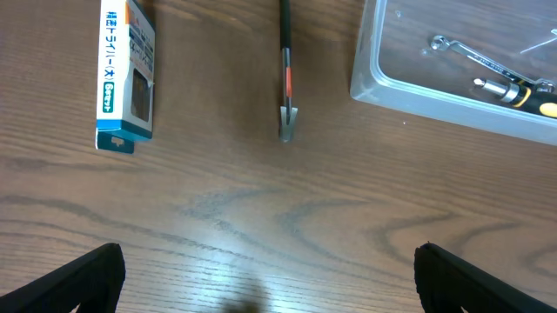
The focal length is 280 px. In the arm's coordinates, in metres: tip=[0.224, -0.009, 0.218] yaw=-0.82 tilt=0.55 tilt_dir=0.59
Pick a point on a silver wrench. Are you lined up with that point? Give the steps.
Silver wrench: at (542, 85)
Spot straight below the gripper: (259, 203)
Error right in the image ≈ 0.360 m
Error up in the image ≈ 0.153 m
Image right, in the arm's axes = (cos(yaw), sin(yaw)) = (cos(-0.82), sin(-0.82)) = (0.682, -0.731)
Image up, in the arm's axes = (-sin(yaw), cos(yaw)) = (0.731, 0.682)
Move = error right * image right + error up * image up = 0.360 * (0.682, -0.731) + 0.153 * (0.731, 0.682) = (0.357, -0.159) m
New position = tip + move = (0.224, -0.009) + (0.357, -0.159) = (0.581, -0.168) m
Distance to move = sqrt(0.357^2 + (-0.159)^2) = 0.391 m
Lined up (within 0.02 m)? 0.391 >= 0.02, so no
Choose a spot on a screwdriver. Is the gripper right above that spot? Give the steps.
Screwdriver: at (536, 103)
Spot straight below the gripper: (259, 203)
Error right in the image ≈ 0.332 m
Error up in the image ≈ 0.125 m
Image right, in the arm's axes = (cos(yaw), sin(yaw)) = (cos(-0.82), sin(-0.82)) = (0.682, -0.731)
Image up, in the arm's axes = (-sin(yaw), cos(yaw)) = (0.731, 0.682)
Move = error right * image right + error up * image up = 0.332 * (0.682, -0.731) + 0.125 * (0.731, 0.682) = (0.318, -0.157) m
New position = tip + move = (0.224, -0.009) + (0.318, -0.157) = (0.542, -0.166) m
Distance to move = sqrt(0.318^2 + (-0.157)^2) = 0.355 m
Lined up (within 0.02 m)? 0.355 >= 0.02, so no
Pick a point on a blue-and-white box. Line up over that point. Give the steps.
Blue-and-white box: at (126, 35)
Spot straight below the gripper: (259, 203)
Error right in the image ≈ -0.124 m
Error up in the image ≈ 0.154 m
Image right, in the arm's axes = (cos(yaw), sin(yaw)) = (cos(-0.82), sin(-0.82)) = (0.682, -0.731)
Image up, in the arm's axes = (-sin(yaw), cos(yaw)) = (0.731, 0.682)
Move = error right * image right + error up * image up = -0.124 * (0.682, -0.731) + 0.154 * (0.731, 0.682) = (0.028, 0.196) m
New position = tip + move = (0.224, -0.009) + (0.028, 0.196) = (0.252, 0.187) m
Distance to move = sqrt(0.028^2 + 0.196^2) = 0.198 m
Lined up before moving (within 0.02 m)? 0.198 >= 0.02, so no
